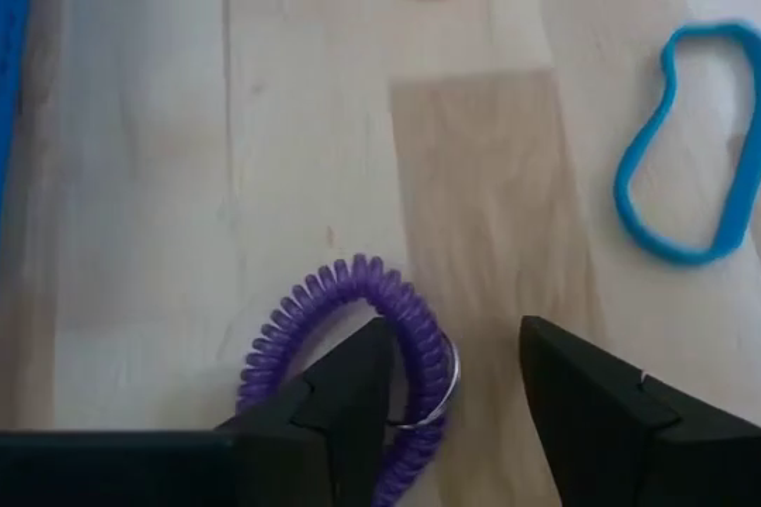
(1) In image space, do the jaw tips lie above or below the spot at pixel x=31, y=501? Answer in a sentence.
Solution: The jaw tips appear above the spot at pixel x=31, y=501 in the photo.
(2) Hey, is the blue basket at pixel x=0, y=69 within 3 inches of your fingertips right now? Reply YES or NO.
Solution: NO
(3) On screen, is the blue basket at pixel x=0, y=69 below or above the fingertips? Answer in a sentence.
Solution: In the image, the blue basket at pixel x=0, y=69 is above the fingertips.
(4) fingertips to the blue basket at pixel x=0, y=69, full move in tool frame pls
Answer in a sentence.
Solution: In the end effector's own frame, reaching the blue basket at pixel x=0, y=69 takes a move of 4.4 inches left, 2.4 inches up and 0.9 inches forward.
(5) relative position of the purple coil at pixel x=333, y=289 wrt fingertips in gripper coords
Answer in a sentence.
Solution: Move 1.2 inches left, 0.5 inches up and 0.0 inches back.
